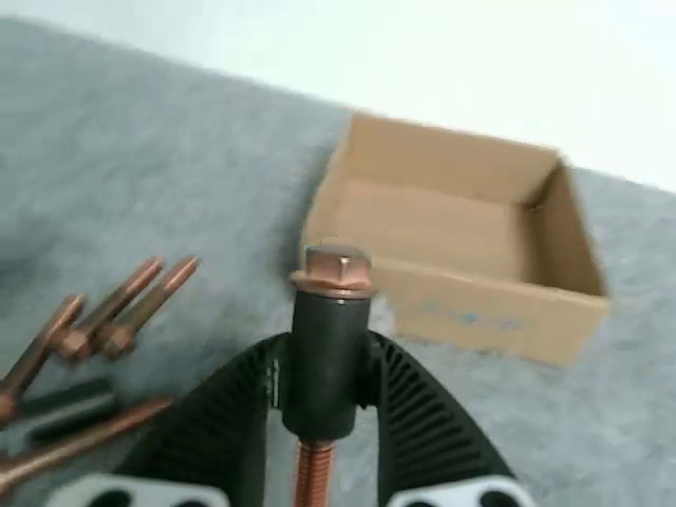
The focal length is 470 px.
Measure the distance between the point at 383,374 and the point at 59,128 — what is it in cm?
37.8

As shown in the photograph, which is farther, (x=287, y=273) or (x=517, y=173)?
(x=517, y=173)

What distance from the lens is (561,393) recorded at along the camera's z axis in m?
0.25

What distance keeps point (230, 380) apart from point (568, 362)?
217 mm

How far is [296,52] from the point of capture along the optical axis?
449 millimetres

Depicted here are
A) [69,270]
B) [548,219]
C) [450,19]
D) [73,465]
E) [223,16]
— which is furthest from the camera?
[223,16]

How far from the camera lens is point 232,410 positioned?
0.09 m

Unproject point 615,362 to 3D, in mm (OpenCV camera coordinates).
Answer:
(151, 62, 273)

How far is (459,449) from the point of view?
8.4 centimetres

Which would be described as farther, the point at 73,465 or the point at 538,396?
the point at 538,396

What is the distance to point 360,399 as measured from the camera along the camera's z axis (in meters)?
0.11

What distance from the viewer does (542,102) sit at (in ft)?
1.36

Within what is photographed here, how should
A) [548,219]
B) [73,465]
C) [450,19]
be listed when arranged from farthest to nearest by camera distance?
[450,19]
[548,219]
[73,465]

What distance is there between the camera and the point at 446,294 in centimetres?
24.0

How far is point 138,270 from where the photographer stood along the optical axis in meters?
0.27

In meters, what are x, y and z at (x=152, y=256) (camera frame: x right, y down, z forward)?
(-0.119, 0.001, 0.288)

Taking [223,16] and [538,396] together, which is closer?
[538,396]

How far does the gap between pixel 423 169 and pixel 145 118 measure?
23.6 cm

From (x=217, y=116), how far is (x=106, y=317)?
23.3 cm

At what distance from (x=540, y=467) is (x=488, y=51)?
32.6 centimetres

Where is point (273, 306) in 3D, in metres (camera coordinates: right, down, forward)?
(-0.044, 0.030, 0.270)

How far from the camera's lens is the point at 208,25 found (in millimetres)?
458
